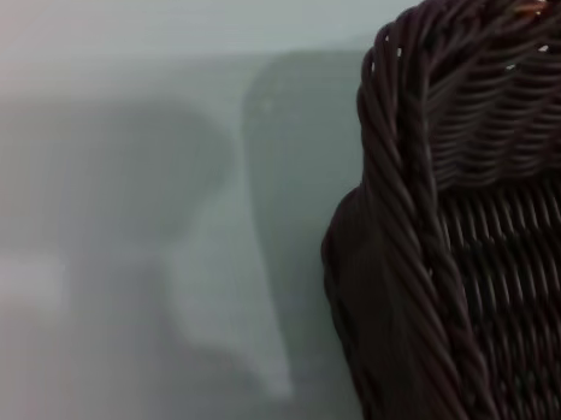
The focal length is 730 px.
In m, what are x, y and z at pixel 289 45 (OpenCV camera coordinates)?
(0.004, -0.077, 0.342)

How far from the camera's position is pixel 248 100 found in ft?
1.073

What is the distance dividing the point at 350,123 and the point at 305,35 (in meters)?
0.049

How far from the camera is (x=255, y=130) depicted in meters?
0.323

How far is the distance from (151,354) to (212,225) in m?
0.059

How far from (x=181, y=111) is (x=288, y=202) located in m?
0.061

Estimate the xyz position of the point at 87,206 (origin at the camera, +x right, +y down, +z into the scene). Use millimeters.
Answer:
(-76, -1, 290)

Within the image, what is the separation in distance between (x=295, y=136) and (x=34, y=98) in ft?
0.361

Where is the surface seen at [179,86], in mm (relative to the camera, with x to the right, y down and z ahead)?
(-44, -54, 321)

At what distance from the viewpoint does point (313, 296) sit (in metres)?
0.299

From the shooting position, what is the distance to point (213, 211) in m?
0.306

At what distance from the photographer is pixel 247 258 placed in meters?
0.303

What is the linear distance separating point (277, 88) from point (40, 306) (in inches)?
5.46

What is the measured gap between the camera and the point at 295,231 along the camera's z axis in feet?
1.017

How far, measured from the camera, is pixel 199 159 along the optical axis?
0.312 meters

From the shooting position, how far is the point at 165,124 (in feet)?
1.028

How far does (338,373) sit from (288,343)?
2.3 centimetres

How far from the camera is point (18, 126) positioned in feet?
0.962
